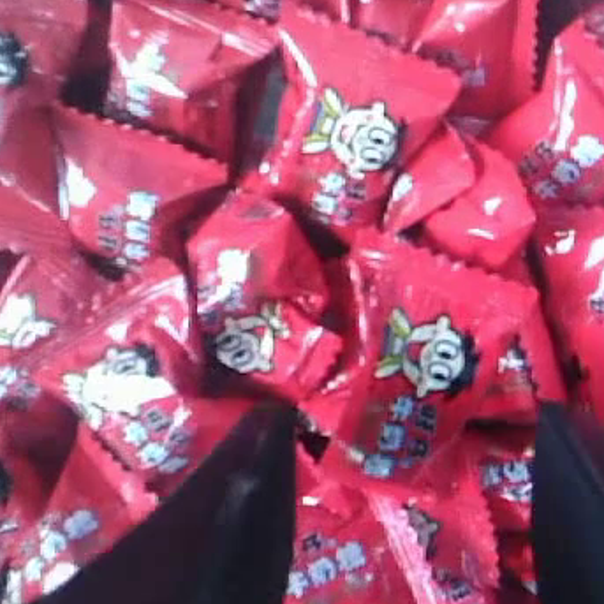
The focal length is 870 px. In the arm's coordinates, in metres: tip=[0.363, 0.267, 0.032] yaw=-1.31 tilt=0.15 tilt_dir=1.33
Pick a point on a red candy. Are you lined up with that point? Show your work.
Red candy: at (361, 103)
Where the gripper would land: (429, 407)
Gap right in the picture ≈ -0.013 m
Gap up in the picture ≈ 0.046 m
Picture right, in the arm's axes = (cos(yaw), sin(yaw)) = (cos(-1.31), sin(-1.31)) = (0.258, -0.966)
Picture up, in the arm's axes = (-sin(yaw), cos(yaw)) = (0.966, 0.258)
Move = gap right × picture right + gap up × picture up = -0.013 × (0.258, -0.966) + 0.046 × (0.966, 0.258) = (0.041, 0.024) m
Goal = tip + move = (0.363, 0.267) + (0.041, 0.024) = (0.404, 0.291) m
Length of the move = √(0.041² + 0.024²) = 0.048 m
Lined up (within 0.02 m)? 0.048 ≥ 0.02, so no
